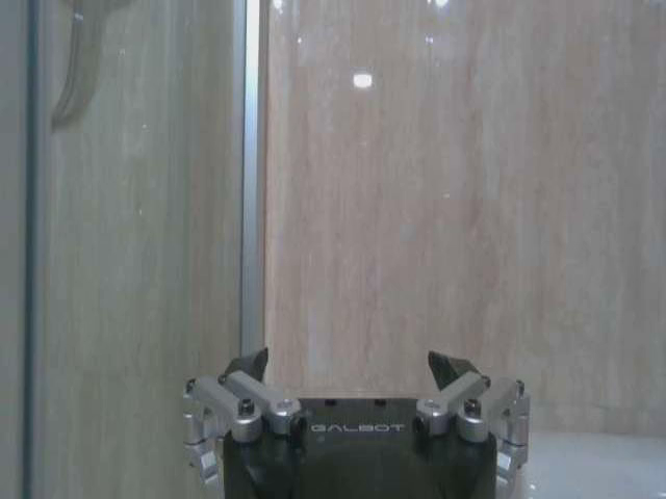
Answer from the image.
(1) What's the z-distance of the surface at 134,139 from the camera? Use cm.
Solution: Roughly 56.1 centimeters.
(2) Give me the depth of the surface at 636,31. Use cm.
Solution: 54.2 centimeters, roughly.
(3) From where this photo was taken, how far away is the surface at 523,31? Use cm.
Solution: 56.2 centimeters or so.
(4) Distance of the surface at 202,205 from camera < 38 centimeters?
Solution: No.
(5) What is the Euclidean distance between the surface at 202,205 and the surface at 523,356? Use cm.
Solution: I get 56.5 centimeters.
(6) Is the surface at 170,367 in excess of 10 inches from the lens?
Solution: Yes.
